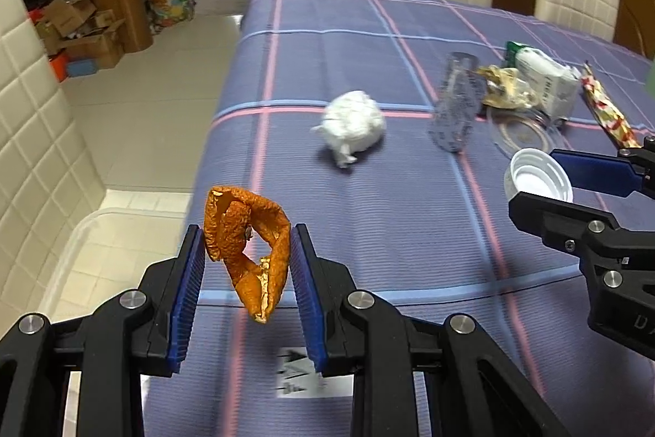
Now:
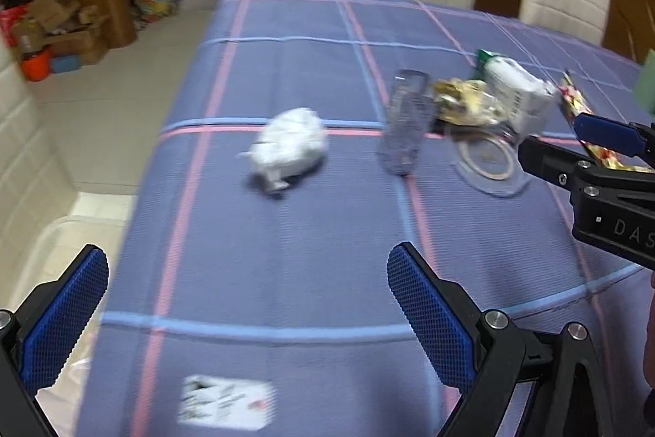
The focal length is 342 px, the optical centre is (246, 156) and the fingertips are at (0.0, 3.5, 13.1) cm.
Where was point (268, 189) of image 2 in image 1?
[339, 163]
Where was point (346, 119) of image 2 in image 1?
[395, 103]
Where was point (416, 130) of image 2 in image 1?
[469, 106]
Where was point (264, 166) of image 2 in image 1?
[338, 138]
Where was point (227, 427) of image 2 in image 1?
[324, 399]
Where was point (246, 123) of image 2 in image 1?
[302, 105]
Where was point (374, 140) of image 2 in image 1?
[424, 121]
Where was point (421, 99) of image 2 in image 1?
[474, 77]
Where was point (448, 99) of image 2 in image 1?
[489, 83]
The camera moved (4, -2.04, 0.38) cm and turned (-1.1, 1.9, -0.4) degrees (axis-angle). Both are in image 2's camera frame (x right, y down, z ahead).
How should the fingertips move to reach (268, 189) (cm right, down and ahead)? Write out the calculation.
Match in image 1: (339, 163)
Lens distortion: small
Corrected for the turn = (339, 163) rotated by (1.1, -1.9, 0.4) degrees = (327, 157)
Disparity in x = 327 - 268 = 59 px
Pixels from centre = 327 - 246 = 81 px
Depth = (focal length * move right - pixels from centre * move ahead) / disparity = (342 * 4 - 81 * 0.38) / 59 = (1368 - 30.78) / 59 = 1337.22 / 59 = 22.7 cm
Right of the camera = (x - centre x) * depth / focal length = (268 - 246) * 22.7 / 342 = 1.5 cm
Down from the camera = (y - centre y) * depth / focal length = (189 - 156) * 22.7 / 342 = 2.2 cm
From the fingertips = (right, down, depth) - fingertips = (1.5, 2.2, 22.7) - (0.0, 3.5, 13.1) = (1.5, -1.3, 9.6) cm
Between the fingers? no
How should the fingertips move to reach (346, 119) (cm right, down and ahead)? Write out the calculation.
Match in image 1: (395, 103)
Lens distortion: too large to triangulate
Depth by eye: about 28.2 cm
Right of the camera: about 8.5 cm
Down from the camera: about -3.2 cm
From the fingertips = (right, down, depth) - fingertips = (8.5, -3.2, 28.2) - (0.0, 3.5, 13.1) = (8.5, -6.7, 15.1) cm
Between the fingers? no
